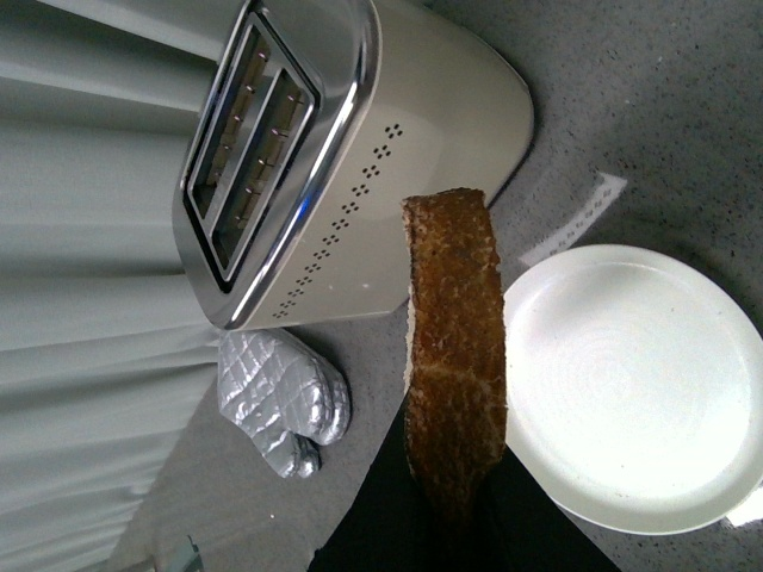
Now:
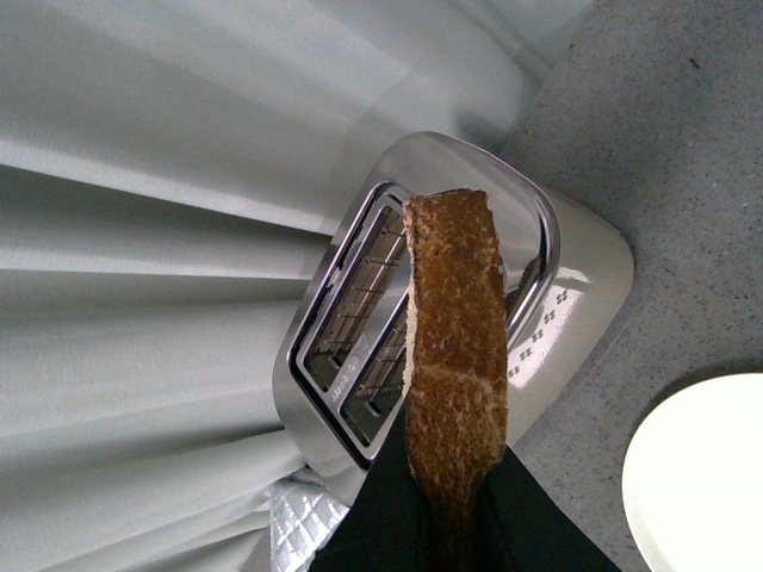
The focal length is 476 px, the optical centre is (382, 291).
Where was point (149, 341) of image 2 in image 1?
[50, 156]
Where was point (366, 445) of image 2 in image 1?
[225, 267]
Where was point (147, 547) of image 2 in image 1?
[99, 356]
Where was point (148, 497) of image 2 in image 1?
[86, 310]
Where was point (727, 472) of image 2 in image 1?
[576, 341]
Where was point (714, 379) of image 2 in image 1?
[579, 249]
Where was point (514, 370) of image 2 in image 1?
[354, 208]
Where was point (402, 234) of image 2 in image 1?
[271, 59]
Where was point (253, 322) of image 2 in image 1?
[167, 154]
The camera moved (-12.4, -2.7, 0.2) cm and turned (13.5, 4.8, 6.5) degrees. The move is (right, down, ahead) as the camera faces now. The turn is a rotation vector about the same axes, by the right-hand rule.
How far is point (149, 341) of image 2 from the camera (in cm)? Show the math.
Match in image 1: (50, 156)
Lens distortion: small
With the camera's turn undone = (50, 156) rotated by (-13.5, -4.8, -6.5) degrees = (-9, 308)
Disparity in x = -9 − 149 = -158 px
Pixels from centre = -9 − 382 = -391 px
Depth = (focal length × move right − pixels from centre × move ahead) ÷ disparity = (476 × (-12.4) − (-391) × 0.2) ÷ (-158) = (-5902.4 − (-78.2)) ÷ (-158) = -5824.2 ÷ (-158) = 36.9 cm
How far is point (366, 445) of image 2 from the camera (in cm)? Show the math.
Match in image 1: (225, 267)
Lens distortion: small
With the camera's turn undone = (225, 267) rotated by (-13.5, -4.8, -6.5) degrees = (180, 403)
Disparity in x = 180 − 366 = -186 px
Pixels from centre = 180 − 382 = -202 px
Depth = (focal length × move right − pixels from centre × move ahead) ÷ disparity = (476 × (-12.4) − (-202) × 0.2) ÷ (-186) = (-5902.4 − (-40.4)) ÷ (-186) = -5862 ÷ (-186) = 31.5 cm
